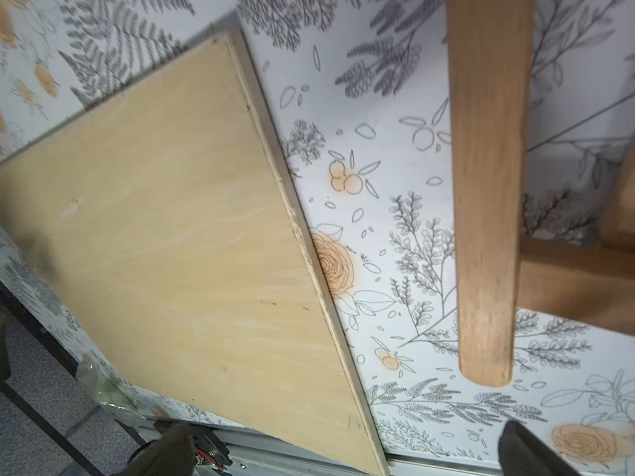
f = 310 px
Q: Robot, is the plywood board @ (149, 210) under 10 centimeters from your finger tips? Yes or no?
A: no
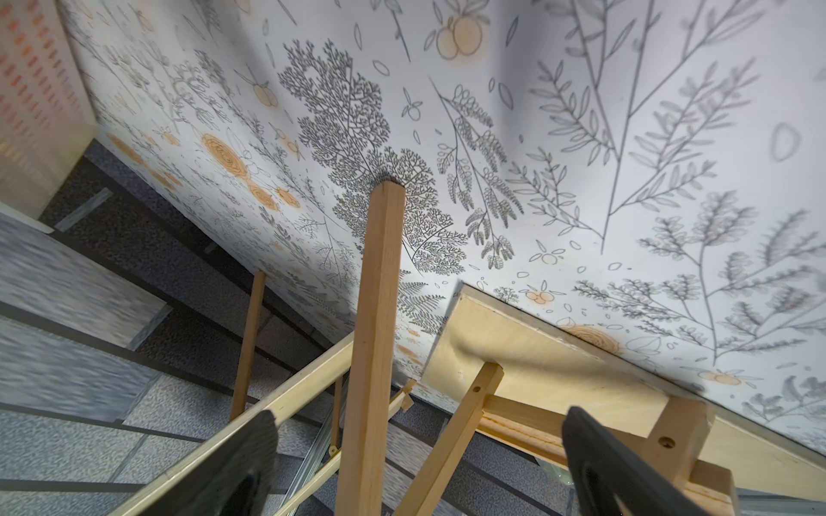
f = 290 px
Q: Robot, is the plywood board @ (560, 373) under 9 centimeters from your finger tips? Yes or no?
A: no
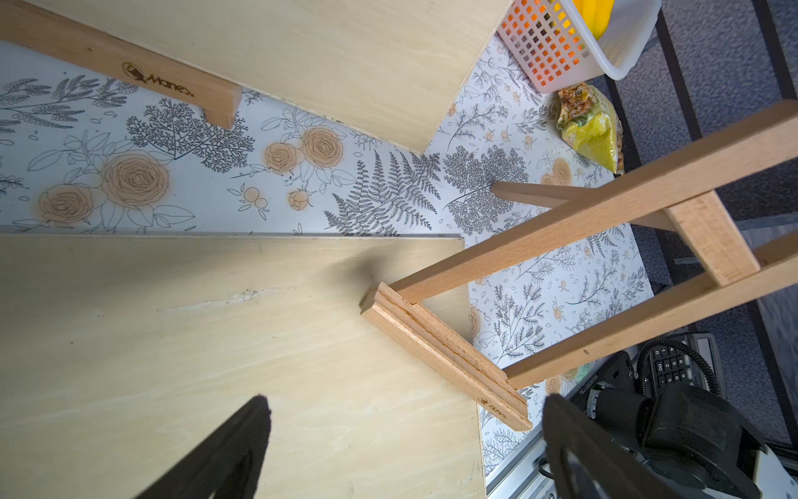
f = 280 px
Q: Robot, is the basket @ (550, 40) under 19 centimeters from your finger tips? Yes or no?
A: no
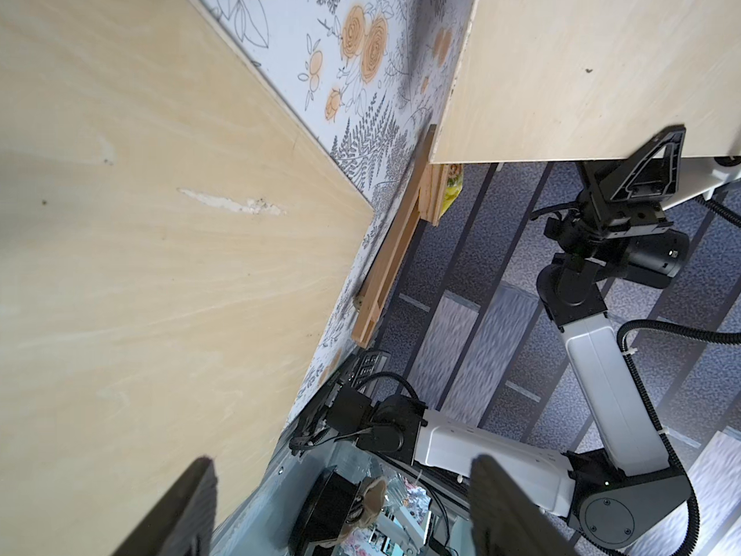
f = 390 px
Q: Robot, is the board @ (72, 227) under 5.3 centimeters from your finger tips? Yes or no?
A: no
